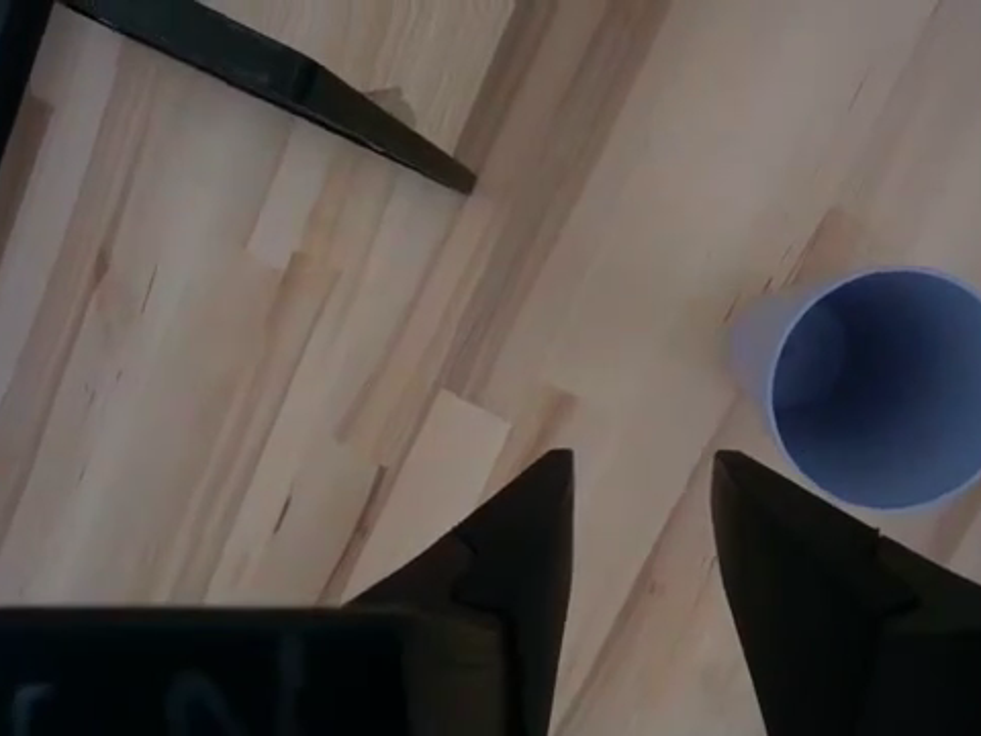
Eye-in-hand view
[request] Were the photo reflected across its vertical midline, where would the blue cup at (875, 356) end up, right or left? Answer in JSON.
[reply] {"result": "left"}
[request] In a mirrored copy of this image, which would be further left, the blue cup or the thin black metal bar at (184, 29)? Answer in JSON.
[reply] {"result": "the blue cup"}
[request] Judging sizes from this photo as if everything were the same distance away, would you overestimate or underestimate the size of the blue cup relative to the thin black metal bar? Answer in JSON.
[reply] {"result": "underestimate"}
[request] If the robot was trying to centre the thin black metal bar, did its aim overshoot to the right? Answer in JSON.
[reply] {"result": "yes"}
